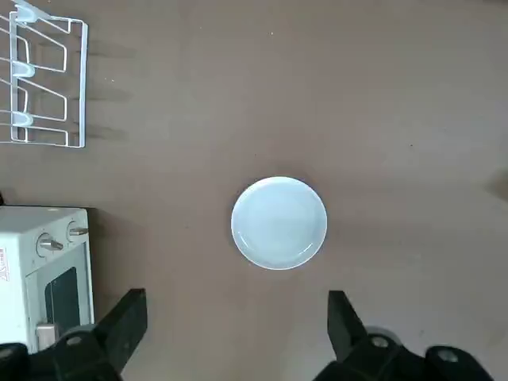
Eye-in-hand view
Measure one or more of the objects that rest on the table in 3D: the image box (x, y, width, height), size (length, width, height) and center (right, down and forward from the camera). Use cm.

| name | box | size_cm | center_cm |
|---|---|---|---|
| white plate | [231, 177, 96, 93] | [18.0, 18.0, 1.8] | [4.8, 6.5, 60.4] |

